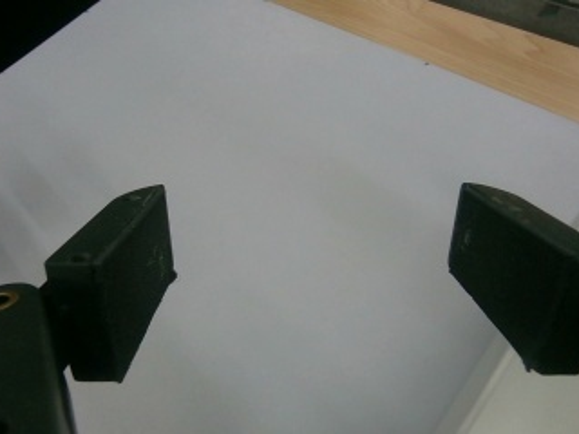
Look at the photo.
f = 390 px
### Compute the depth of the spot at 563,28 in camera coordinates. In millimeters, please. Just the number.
1221

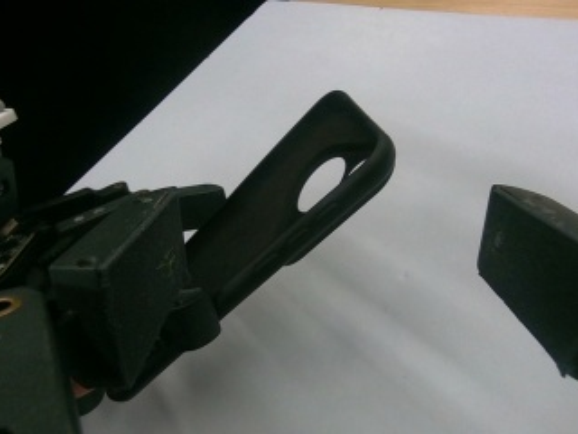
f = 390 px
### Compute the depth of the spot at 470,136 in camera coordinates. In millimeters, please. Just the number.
281

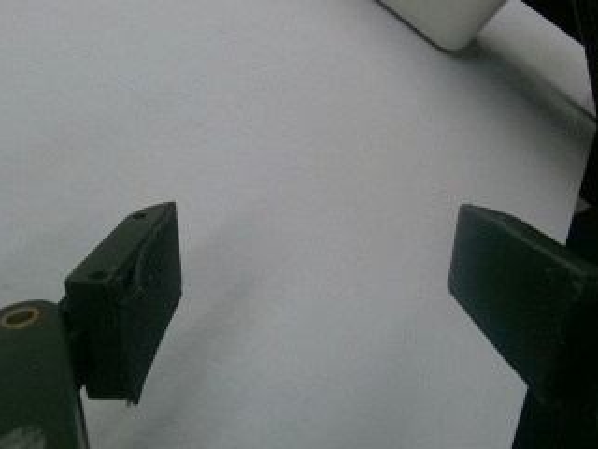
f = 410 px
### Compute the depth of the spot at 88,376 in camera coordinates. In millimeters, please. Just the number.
68

